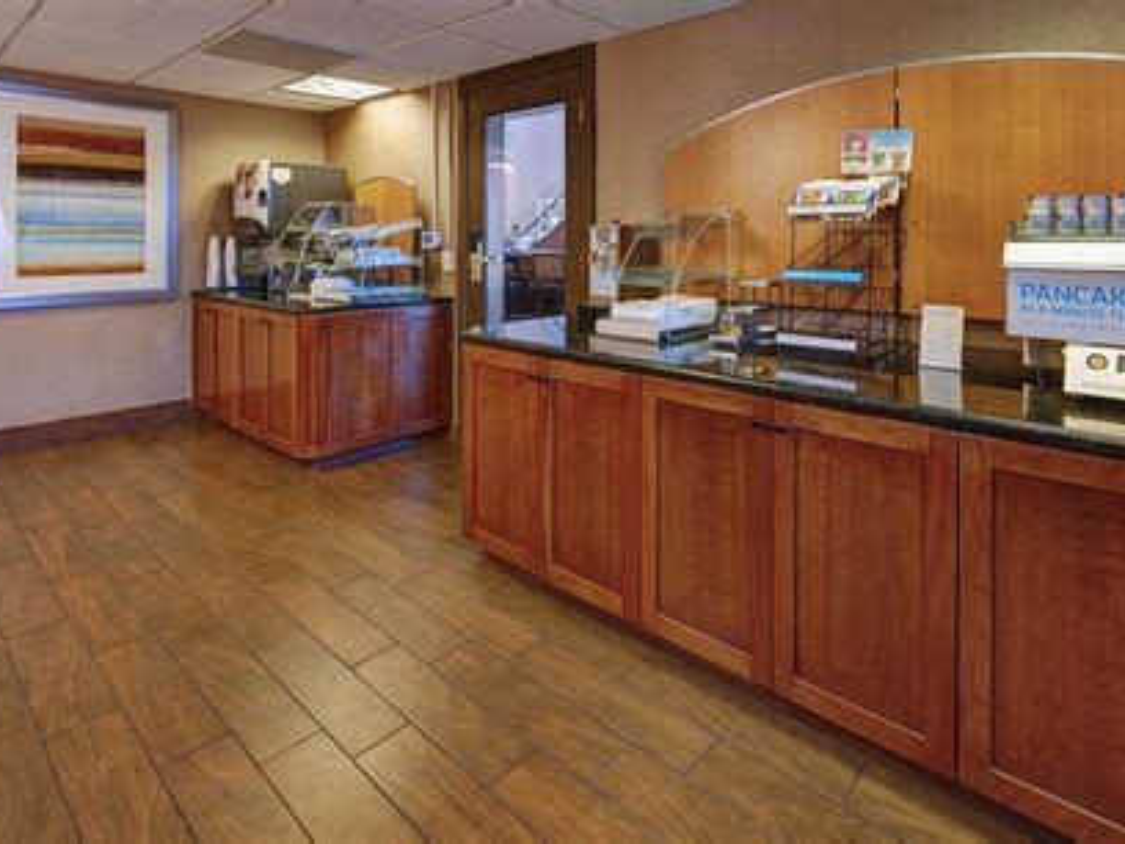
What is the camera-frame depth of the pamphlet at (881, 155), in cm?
249.4
